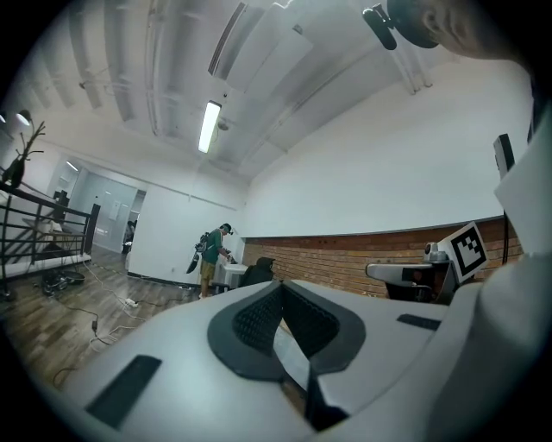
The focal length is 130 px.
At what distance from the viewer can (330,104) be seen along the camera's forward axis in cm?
137.6

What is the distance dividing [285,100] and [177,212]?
10.340 ft

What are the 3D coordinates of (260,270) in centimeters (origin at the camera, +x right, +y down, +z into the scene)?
(-20.9, 69.4, 164.7)

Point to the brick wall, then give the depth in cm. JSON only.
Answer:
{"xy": [345, 263], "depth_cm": 114.5}

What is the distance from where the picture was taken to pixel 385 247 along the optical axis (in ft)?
2.92

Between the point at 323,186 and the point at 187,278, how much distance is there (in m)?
3.36

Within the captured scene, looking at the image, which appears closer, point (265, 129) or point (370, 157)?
point (370, 157)

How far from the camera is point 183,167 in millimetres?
2766

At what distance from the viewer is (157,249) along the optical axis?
227.6cm

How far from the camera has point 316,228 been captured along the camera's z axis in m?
1.39

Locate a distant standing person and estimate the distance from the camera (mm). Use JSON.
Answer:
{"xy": [209, 260], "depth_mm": 2223}

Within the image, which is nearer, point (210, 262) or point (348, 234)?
point (348, 234)

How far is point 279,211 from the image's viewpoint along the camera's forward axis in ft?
6.86

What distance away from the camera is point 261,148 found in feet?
8.36

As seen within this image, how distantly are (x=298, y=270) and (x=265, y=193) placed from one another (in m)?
1.74

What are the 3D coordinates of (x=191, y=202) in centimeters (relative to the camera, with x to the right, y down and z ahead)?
(-205.2, -38.9, 285.4)

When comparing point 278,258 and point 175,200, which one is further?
point 175,200

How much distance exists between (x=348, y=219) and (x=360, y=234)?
0.573 ft

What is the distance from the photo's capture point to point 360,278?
98.4cm
